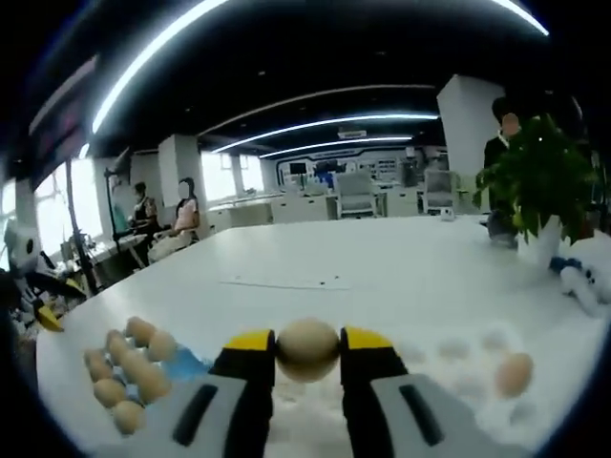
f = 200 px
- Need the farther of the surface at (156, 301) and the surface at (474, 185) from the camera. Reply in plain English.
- Of the pair the surface at (156, 301) and the surface at (474, 185), the one farther out is the surface at (474, 185).
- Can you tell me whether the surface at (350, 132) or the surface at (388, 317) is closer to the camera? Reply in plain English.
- Of the surface at (350, 132) and the surface at (388, 317), the camera is closer to the surface at (388, 317).
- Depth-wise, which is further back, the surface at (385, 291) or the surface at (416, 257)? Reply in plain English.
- Comparing the surface at (385, 291) with the surface at (416, 257), the object at greater depth is the surface at (416, 257).
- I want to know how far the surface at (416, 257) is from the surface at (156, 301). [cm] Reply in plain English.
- The estimated distance from the surface at (156, 301) to the surface at (416, 257) is 62.3 cm.
